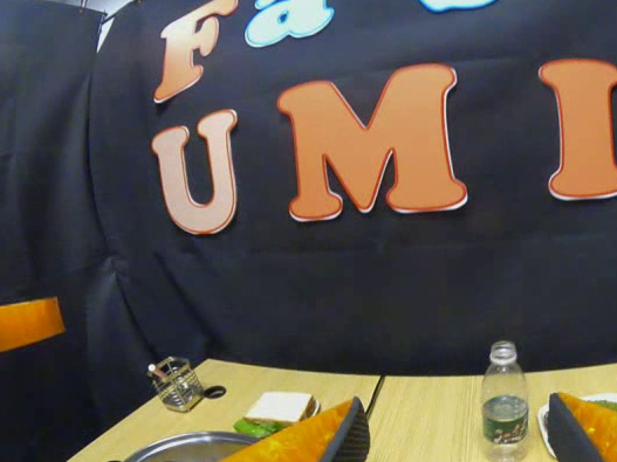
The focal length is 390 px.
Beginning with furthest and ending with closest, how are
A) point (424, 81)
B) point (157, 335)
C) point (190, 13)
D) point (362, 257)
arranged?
point (157, 335) → point (190, 13) → point (362, 257) → point (424, 81)

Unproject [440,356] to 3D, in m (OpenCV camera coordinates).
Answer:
(0.245, 0.282, 0.668)

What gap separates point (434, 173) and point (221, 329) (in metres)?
0.64

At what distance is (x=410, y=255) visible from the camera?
662mm

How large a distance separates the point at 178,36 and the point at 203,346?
0.90 metres

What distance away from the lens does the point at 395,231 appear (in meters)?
0.67

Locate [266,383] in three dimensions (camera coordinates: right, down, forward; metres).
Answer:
(-0.110, 0.347, 0.725)

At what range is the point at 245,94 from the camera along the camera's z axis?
0.75m

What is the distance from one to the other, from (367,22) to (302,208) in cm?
43.2

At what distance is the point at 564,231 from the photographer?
53.1cm

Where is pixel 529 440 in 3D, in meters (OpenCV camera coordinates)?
(0.270, 0.333, 0.372)

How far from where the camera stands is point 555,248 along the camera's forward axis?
0.54 metres

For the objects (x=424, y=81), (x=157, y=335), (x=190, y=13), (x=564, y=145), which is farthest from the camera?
(x=157, y=335)

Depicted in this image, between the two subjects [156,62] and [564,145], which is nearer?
[564,145]

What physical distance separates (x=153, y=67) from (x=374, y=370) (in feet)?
3.31

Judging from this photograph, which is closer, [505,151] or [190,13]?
[505,151]

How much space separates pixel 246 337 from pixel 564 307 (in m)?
0.69

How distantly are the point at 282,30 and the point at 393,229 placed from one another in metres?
0.53

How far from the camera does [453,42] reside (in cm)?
56.4

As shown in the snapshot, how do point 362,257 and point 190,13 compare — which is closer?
point 362,257

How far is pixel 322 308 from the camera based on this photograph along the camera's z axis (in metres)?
0.76

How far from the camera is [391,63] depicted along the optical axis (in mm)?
619

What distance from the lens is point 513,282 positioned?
58.6 cm
